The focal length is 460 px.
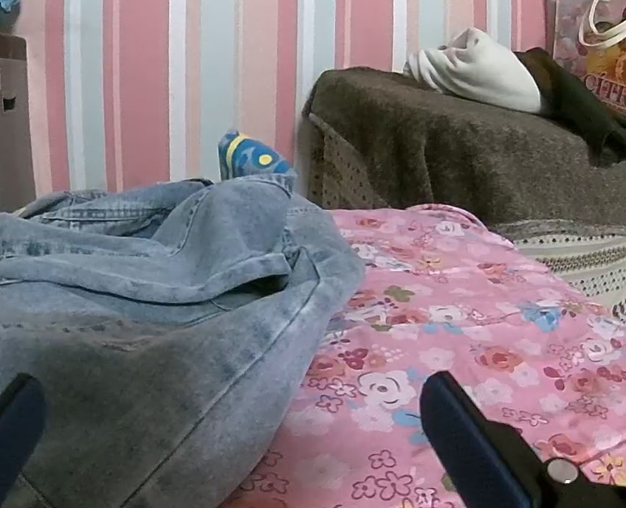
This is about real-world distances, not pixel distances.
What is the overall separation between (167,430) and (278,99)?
3.052 ft

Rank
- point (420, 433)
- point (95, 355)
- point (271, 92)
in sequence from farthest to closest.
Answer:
1. point (271, 92)
2. point (420, 433)
3. point (95, 355)

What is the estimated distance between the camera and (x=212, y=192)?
31.1 cm

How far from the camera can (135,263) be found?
283 mm

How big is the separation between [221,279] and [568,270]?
743 mm

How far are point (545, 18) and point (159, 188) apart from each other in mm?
1232

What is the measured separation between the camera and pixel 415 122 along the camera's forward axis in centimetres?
62.6

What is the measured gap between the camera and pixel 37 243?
294 mm

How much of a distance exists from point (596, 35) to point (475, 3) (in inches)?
13.29

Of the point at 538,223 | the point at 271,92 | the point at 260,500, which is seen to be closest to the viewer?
the point at 260,500

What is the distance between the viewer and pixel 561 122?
74.1 centimetres

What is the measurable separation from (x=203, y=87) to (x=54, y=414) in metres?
0.911

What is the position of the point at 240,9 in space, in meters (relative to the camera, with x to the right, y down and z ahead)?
(-0.141, -0.536, 0.885)

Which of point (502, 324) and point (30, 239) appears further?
point (502, 324)

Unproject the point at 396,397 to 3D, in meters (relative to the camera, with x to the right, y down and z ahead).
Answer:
(0.051, 0.084, 0.259)

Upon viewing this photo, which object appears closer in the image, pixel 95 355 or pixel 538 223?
pixel 95 355

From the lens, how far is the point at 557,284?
0.429 m

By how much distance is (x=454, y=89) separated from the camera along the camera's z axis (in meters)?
0.806

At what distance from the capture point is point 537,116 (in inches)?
30.70

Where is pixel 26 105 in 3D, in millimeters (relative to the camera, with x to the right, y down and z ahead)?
(-619, -332, 816)

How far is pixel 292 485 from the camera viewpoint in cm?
19.1

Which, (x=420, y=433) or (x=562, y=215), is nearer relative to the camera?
(x=420, y=433)

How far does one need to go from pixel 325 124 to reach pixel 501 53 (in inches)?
14.96
